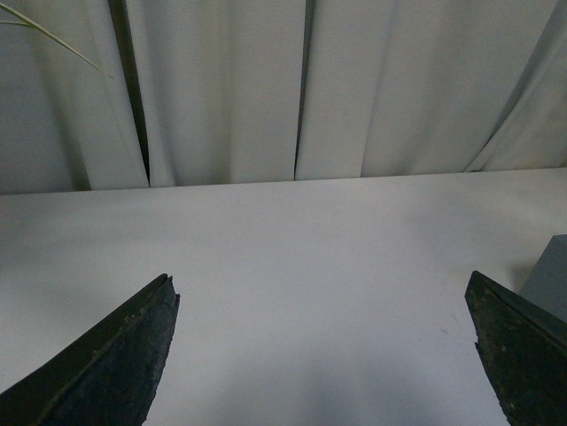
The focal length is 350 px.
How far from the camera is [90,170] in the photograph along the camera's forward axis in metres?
0.49

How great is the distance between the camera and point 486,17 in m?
0.43

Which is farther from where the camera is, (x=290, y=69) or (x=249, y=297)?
(x=290, y=69)

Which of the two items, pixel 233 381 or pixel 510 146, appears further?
pixel 510 146

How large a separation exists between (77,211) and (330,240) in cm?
33.5

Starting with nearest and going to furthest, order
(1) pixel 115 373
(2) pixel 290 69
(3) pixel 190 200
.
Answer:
(1) pixel 115 373 → (2) pixel 290 69 → (3) pixel 190 200

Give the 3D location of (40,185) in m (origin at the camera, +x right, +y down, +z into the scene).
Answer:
(-0.346, -0.047, 0.500)

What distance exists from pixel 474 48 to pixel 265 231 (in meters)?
0.36

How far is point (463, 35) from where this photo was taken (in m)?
0.45

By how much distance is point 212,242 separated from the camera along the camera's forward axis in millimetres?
431

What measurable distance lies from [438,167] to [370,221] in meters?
0.20

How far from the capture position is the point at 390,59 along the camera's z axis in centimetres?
45.1

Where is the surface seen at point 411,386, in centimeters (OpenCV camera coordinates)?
(10.5, 13.7, 28.6)

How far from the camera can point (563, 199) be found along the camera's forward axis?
0.54 metres

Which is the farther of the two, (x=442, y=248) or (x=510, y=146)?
(x=510, y=146)

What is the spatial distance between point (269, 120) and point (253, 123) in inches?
0.87

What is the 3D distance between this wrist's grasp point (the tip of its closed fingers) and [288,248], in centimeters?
32.5

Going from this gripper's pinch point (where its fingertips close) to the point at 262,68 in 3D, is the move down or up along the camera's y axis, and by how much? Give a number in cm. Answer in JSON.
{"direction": "up", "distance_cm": 19.9}

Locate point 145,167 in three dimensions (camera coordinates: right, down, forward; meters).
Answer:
(-0.197, -0.073, 0.506)

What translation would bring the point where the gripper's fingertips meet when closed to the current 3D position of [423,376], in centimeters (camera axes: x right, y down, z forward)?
(10.6, 11.3, 19.1)

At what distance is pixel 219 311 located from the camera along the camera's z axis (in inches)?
13.56

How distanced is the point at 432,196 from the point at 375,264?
0.20 meters

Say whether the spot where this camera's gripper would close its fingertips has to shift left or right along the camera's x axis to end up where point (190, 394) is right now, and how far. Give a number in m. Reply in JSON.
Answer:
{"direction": "left", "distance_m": 0.083}

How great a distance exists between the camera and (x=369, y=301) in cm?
36.1

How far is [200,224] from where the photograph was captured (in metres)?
0.46

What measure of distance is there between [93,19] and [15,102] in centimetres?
15.1

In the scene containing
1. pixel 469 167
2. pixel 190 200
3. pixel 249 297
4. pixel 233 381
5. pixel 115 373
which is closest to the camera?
pixel 115 373
